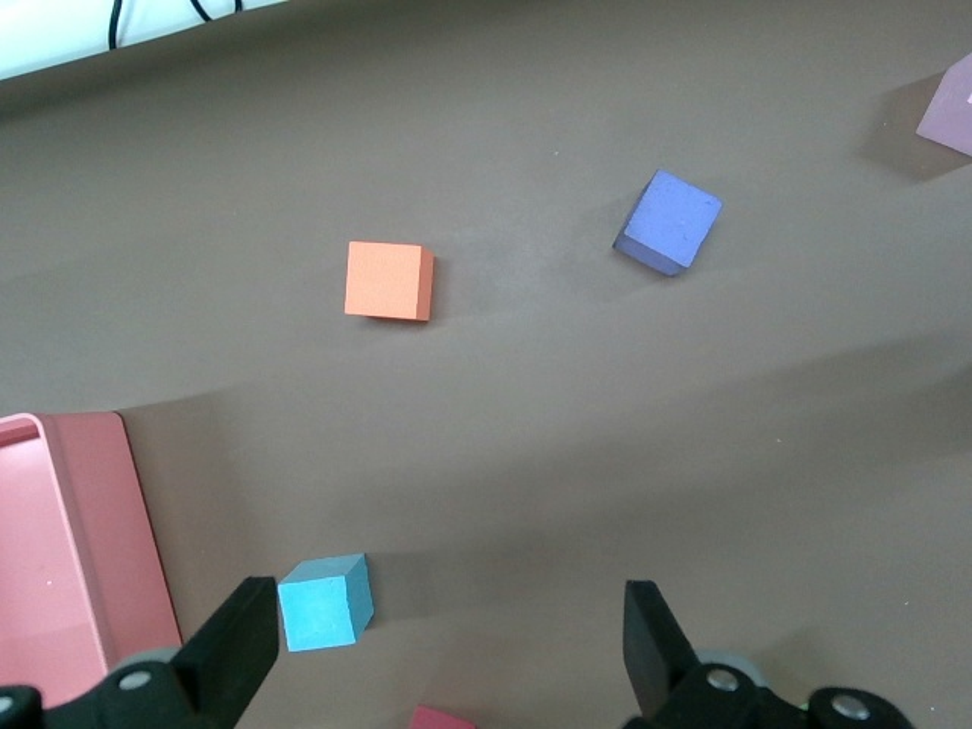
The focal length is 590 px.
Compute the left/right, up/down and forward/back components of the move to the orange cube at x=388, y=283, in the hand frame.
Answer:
Left: 7.4 cm, then up: 10.5 cm, then forward: 32.6 cm
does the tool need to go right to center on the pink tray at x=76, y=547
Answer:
No
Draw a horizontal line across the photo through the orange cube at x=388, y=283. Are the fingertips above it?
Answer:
No
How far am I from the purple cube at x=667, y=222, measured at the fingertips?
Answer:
38.1 cm
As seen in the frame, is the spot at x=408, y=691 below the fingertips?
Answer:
Yes
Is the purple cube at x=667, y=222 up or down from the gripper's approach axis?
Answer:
Up
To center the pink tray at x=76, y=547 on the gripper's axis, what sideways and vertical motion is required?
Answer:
Left: 32.0 cm, then down: 10.4 cm
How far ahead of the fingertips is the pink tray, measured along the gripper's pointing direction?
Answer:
29.1 cm
